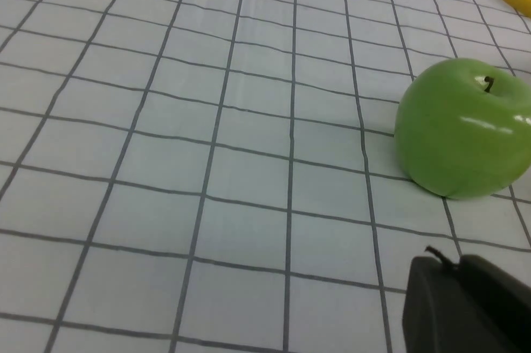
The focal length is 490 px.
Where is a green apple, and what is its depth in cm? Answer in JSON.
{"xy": [469, 117], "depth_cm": 25.8}
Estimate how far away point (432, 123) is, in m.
0.27
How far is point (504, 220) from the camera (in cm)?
29.5
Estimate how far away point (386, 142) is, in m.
0.33
